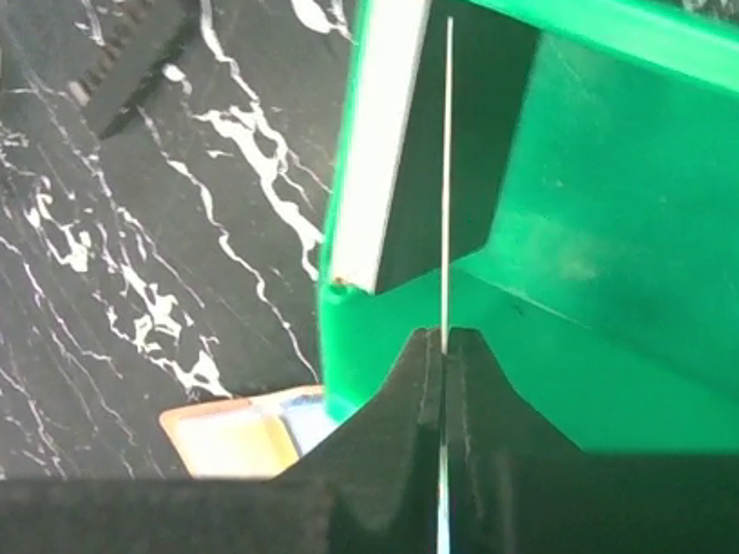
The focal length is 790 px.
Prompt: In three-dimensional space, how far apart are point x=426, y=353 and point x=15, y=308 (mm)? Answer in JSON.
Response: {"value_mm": 351}

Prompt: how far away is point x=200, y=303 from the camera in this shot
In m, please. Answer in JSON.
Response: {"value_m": 0.341}

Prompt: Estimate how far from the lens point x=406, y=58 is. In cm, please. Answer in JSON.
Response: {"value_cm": 16.5}

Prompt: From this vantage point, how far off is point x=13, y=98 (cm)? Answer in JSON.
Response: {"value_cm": 35.8}

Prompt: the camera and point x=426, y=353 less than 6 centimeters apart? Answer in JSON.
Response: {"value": false}

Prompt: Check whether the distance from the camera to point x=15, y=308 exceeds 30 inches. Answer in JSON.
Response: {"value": false}

